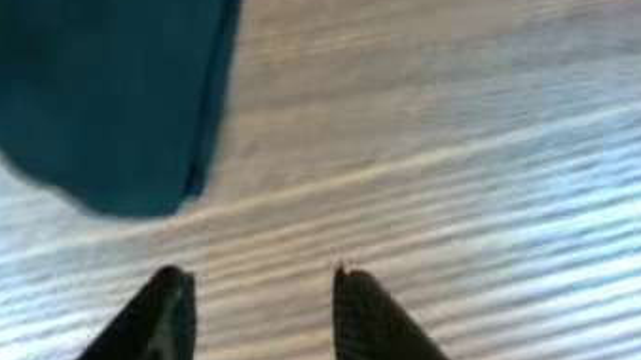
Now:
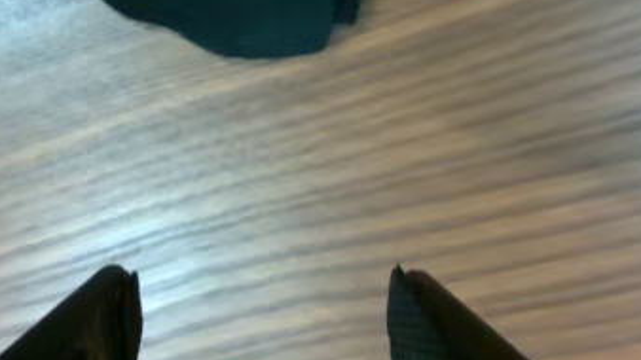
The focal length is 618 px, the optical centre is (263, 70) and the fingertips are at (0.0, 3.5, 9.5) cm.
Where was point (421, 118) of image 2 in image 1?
[244, 275]
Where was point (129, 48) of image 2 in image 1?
[15, 202]
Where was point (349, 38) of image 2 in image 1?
[194, 210]
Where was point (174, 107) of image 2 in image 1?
[45, 254]
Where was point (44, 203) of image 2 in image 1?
out of view
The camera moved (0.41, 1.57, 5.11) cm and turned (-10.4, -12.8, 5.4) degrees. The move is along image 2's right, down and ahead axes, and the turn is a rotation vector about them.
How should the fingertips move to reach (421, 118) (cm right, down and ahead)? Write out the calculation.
Same point in image 1: (244, 275)
Lens distortion: small
With the camera's turn undone = (244, 275) rotated by (10.4, 12.8, -5.4) degrees = (396, 153)
Disparity in y = 153 - 118 = 35 px
Pixels from centre = 153 - 70 = 83 px
Depth = (focal length * move down - pixels from centre * move ahead) / disparity = (618 * 1.57 - 83 * 5.11) / 35 = (970.26 - 424.13) / 35 = 546.13 / 35 = 15.6 cm
Right of the camera = (x - centre x) * depth / focal length = (421 - 263) * 15.6 / 618 = 4.0 cm
Down from the camera = (y - centre y) * depth / focal length = (118 - 70) * 15.6 / 618 = 1.2 cm
Offset = (right, down, depth) - fingertips = (4.0, 1.2, 15.6) - (0.0, 3.5, 9.5) = (4.0, -2.3, 6.1) cm
Between the fingers? no
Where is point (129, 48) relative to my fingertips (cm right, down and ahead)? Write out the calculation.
Same point in image 1: (15, 202)
Lens distortion: small
With the camera's turn undone = (15, 202) rotated by (10.4, 12.8, -5.4) degrees = (175, 98)
Disparity in y = 98 - 48 = 50 px
Pixels from centre = 98 - 70 = 28 px
Depth = (focal length * move down - pixels from centre * move ahead) / disparity = (618 * 1.57 - 28 * 5.11) / 50 = (970.26 - 143.08) / 50 = 827.18 / 50 = 16.5 cm
Right of the camera = (x - centre x) * depth / focal length = (129 - 263) * 16.5 / 618 = -3.6 cm
Down from the camera = (y - centre y) * depth / focal length = (48 - 70) * 16.5 / 618 = -0.6 cm
Offset = (right, down, depth) - fingertips = (-3.6, -0.6, 16.5) - (0.0, 3.5, 9.5) = (-3.6, -4.1, 7.0) cm
Between the fingers? no
